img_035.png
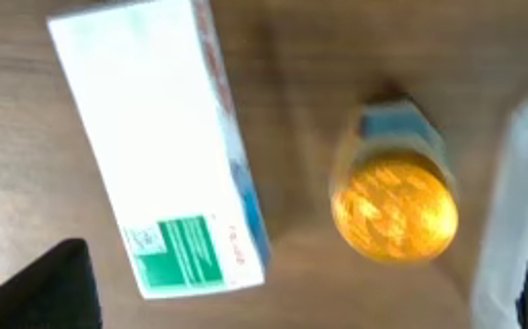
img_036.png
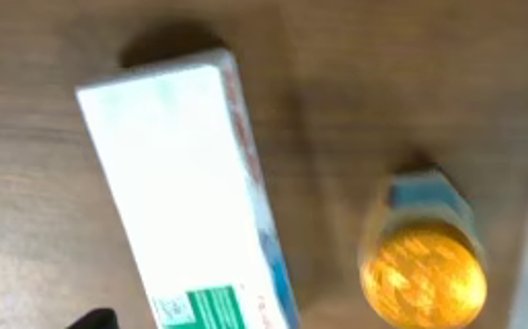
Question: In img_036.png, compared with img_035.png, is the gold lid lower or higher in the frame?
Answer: lower

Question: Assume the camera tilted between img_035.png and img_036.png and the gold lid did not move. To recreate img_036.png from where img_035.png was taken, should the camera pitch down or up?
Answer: up

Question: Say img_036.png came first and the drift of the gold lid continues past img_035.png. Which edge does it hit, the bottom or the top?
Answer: the top

